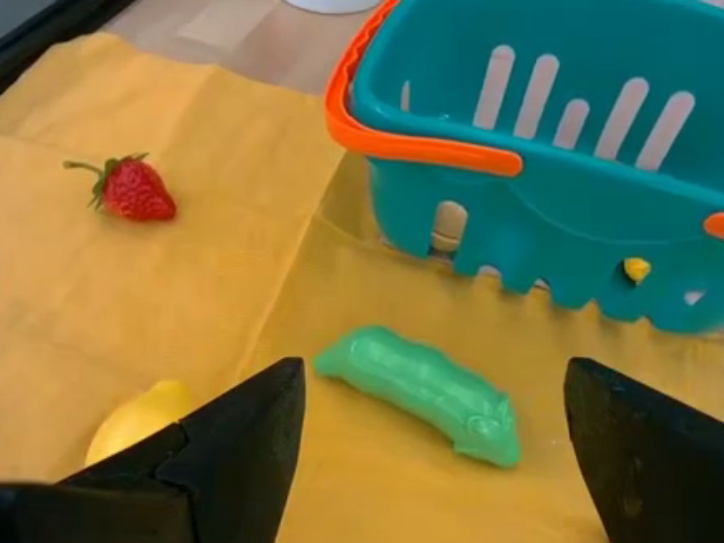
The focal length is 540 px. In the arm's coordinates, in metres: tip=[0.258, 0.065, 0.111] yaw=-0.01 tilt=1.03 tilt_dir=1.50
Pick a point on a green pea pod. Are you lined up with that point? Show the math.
Green pea pod: pixel (389, 366)
Going straight down, the gripper lands at: (378, 531)
Error right in the picture ~ 0.002 m
Error up in the picture ~ 0.057 m
Picture right, in the arm's axes = (cos(yaw), sin(yaw)) = (cos(-0.01), sin(-0.01)) = (1.000, -0.010)
Picture up, in the arm's axes = (-sin(yaw), cos(yaw)) = (0.010, 1.000)
Move = error right * picture right + error up * picture up = 0.002 * (1.000, -0.010) + 0.057 * (0.010, 1.000) = (0.003, 0.057) m
New position = tip + move = (0.258, 0.065) + (0.003, 0.057) = (0.261, 0.122) m
Length of the move = sqrt(0.003**2 + 0.057**2) = 0.057 m
Lined up (within 0.02 m)? 0.057 >= 0.02, so no
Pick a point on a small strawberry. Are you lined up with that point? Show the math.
Small strawberry: pixel (132, 193)
Going straight down, the gripper lands at: (378, 531)
Error right in the picture ~ -0.124 m
Error up in the picture ~ 0.147 m
Picture right, in the arm's axes = (cos(yaw), sin(yaw)) = (cos(-0.01), sin(-0.01)) = (1.000, -0.010)
Picture up, in the arm's axes = (-sin(yaw), cos(yaw)) = (0.010, 1.000)
Move = error right * picture right + error up * picture up = -0.124 * (1.000, -0.010) + 0.147 * (0.010, 1.000) = (-0.123, 0.148) m
New position = tip + move = (0.258, 0.065) + (-0.123, 0.148) = (0.135, 0.213) m
Length of the move = sqrt((-0.123)**2 + 0.148**2) = 0.192 m
Lined up (within 0.02 m)? 0.192 >= 0.02, so no
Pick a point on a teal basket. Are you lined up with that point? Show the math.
Teal basket: pixel (596, 113)
Going straight down, the gripper lands at: (378, 531)
Error right in the picture ~ 0.126 m
Error up in the picture ~ 0.226 m
Picture right, in the arm's axes = (cos(yaw), sin(yaw)) = (cos(-0.01), sin(-0.01)) = (1.000, -0.010)
Picture up, in the arm's axes = (-sin(yaw), cos(yaw)) = (0.010, 1.000)
Move = error right * picture right + error up * picture up = 0.126 * (1.000, -0.010) + 0.226 * (0.010, 1.000) = (0.128, 0.225) m
New position = tip + move = (0.258, 0.065) + (0.128, 0.225) = (0.386, 0.290) m
Length of the move = sqrt(0.128**2 + 0.225**2) = 0.259 m
Lined up (within 0.02 m)? 0.259 >= 0.02, so no
